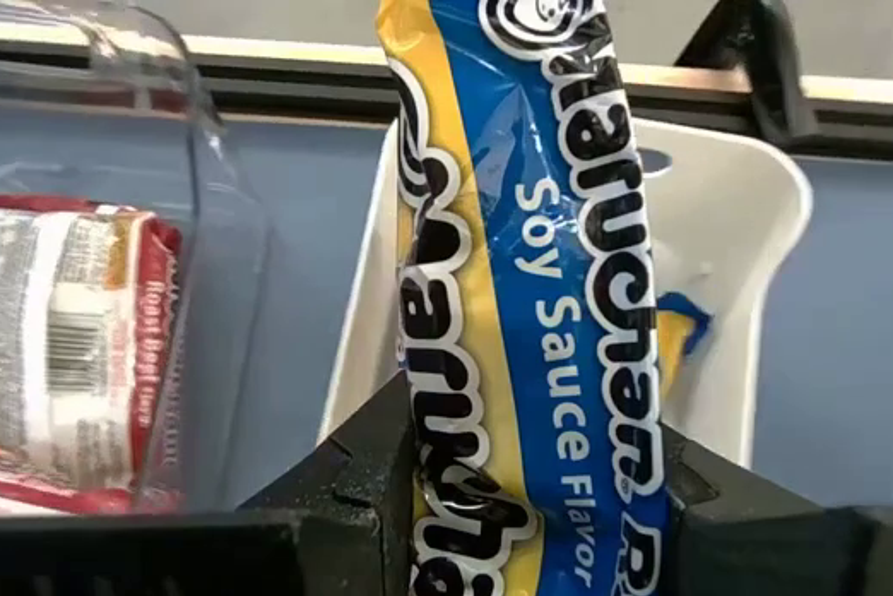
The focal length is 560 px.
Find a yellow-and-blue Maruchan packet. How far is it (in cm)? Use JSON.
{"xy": [524, 309], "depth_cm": 6.8}
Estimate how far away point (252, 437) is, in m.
0.24
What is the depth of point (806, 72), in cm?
27.4
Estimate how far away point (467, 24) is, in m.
0.07
